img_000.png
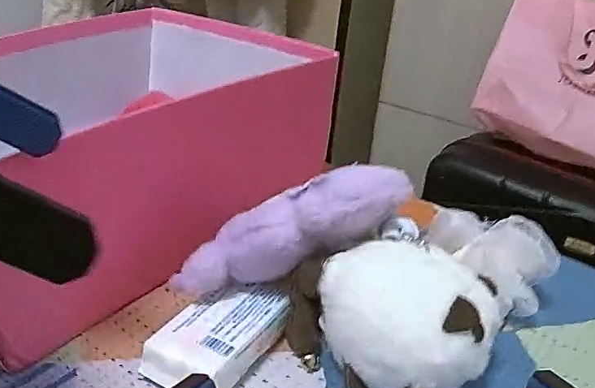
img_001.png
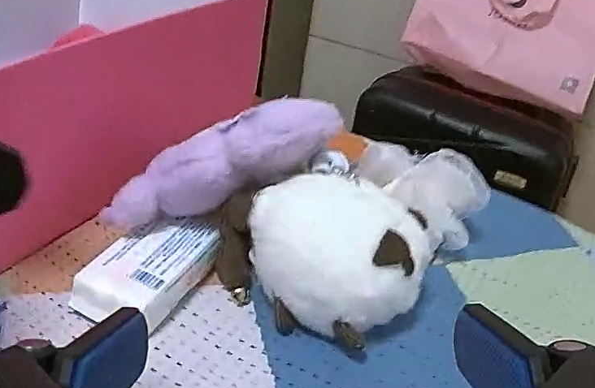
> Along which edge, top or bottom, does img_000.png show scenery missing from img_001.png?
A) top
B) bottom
A) top
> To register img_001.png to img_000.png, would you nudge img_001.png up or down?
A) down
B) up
A) down
